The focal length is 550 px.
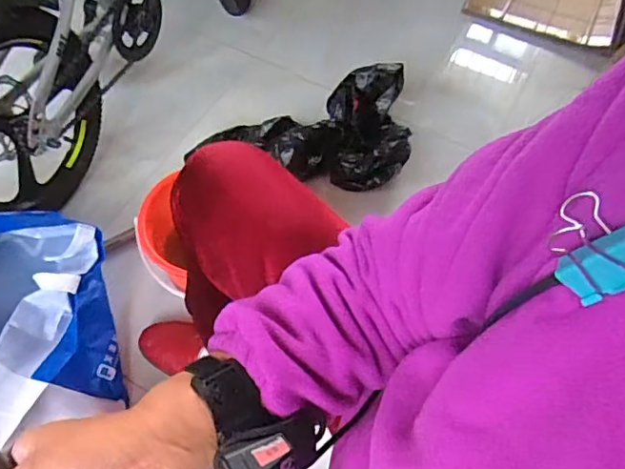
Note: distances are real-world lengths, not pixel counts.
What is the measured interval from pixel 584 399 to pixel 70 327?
77.1 centimetres

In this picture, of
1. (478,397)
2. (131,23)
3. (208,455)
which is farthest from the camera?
(131,23)

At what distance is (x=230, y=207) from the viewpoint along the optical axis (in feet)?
1.768

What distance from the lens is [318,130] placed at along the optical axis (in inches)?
42.33

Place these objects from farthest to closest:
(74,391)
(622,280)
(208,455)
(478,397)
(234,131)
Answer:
(234,131)
(74,391)
(208,455)
(478,397)
(622,280)

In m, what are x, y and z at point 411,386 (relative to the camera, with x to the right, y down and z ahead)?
(0.062, 0.097, 0.345)

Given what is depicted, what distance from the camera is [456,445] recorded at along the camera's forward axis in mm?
249

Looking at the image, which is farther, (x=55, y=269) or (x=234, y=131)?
(x=234, y=131)

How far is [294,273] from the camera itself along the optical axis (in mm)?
415

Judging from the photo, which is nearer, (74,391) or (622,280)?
(622,280)

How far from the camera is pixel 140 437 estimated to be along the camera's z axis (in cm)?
32.9

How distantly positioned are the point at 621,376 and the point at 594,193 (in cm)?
7.2

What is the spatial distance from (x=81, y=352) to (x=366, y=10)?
1188mm

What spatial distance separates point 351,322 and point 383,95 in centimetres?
85.3

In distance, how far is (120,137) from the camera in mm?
1195

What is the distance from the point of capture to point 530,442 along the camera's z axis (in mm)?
227

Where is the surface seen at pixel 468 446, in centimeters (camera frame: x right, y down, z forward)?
(6.9, 9.6, 24.4)

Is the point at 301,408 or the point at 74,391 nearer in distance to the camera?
the point at 301,408

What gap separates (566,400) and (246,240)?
36.0 cm

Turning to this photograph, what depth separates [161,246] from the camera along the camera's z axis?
33.21 inches

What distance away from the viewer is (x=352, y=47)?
1.612 metres

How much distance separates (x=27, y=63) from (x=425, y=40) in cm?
109.3

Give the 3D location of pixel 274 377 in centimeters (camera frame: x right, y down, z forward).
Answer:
(-2.6, 9.6, 35.6)
